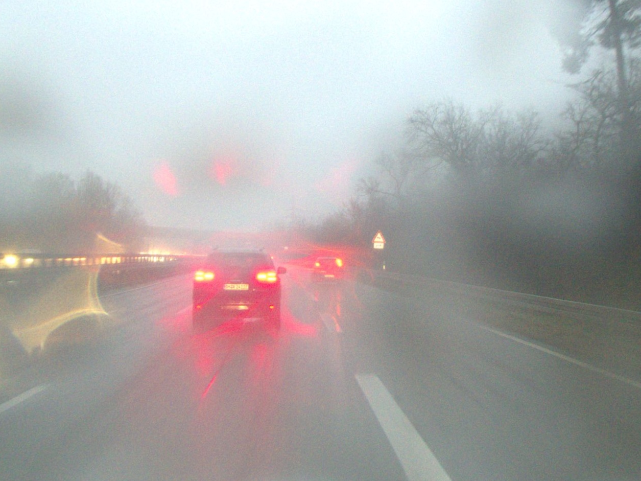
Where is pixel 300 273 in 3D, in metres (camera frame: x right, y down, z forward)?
(-0.38, 0.61, 16.02)

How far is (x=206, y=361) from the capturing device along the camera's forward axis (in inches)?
622

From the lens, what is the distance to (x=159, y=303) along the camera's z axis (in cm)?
1570

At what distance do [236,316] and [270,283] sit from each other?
2.89ft

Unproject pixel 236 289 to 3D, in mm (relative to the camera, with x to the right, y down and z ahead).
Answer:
(-1603, 884, 15840)

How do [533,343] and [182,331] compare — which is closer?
[533,343]

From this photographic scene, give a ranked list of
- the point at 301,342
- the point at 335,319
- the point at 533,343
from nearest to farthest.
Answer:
the point at 533,343
the point at 301,342
the point at 335,319

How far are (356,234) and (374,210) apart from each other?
1.77 meters

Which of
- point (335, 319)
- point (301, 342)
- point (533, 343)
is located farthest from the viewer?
point (335, 319)

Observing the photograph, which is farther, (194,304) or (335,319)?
(335,319)

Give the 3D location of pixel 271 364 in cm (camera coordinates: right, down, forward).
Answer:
(-93, 225, 1580)

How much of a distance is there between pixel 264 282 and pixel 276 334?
97 centimetres

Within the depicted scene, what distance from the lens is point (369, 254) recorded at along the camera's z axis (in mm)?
50458

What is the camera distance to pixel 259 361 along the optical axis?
1577 cm

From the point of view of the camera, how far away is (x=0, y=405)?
8446mm

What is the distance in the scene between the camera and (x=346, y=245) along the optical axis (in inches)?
1992

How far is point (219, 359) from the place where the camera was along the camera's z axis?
15738 millimetres

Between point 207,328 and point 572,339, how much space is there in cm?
697

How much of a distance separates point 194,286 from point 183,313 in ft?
1.76

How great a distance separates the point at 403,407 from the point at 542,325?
33.7 ft

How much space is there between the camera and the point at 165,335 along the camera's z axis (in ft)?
51.4

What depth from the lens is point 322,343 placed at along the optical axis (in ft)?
52.7
